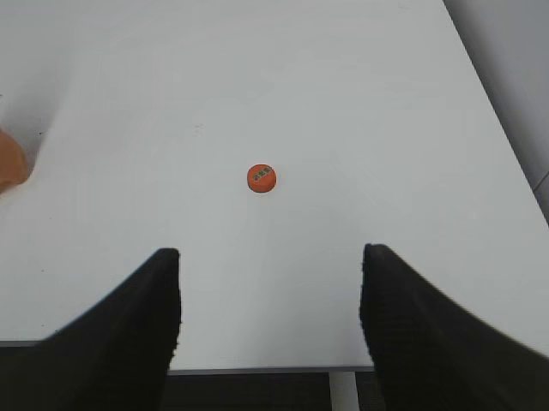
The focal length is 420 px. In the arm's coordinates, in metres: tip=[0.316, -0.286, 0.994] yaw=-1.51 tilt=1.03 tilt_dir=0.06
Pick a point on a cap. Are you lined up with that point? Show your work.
Cap: pixel (262, 178)
Going straight down, the gripper lands at: (269, 402)
Error right in the picture ≈ -0.005 m
Error up in the picture ≈ 0.194 m
Picture right, in the arm's axes = (cos(yaw), sin(yaw)) = (cos(-1.51), sin(-1.51)) = (0.061, -0.998)
Picture up, in the arm's axes = (-sin(yaw), cos(yaw)) = (0.998, 0.061)
Move = error right × picture right + error up × picture up = -0.005 × (0.061, -0.998) + 0.194 × (0.998, 0.061) = (0.193, 0.017) m
Target = tip + move = (0.316, -0.286) + (0.193, 0.017) = (0.509, -0.269) m
Length of the move = √(0.193² + 0.017²) = 0.194 m
Lined up (within 0.02 m)? 0.194 ≥ 0.02, so no
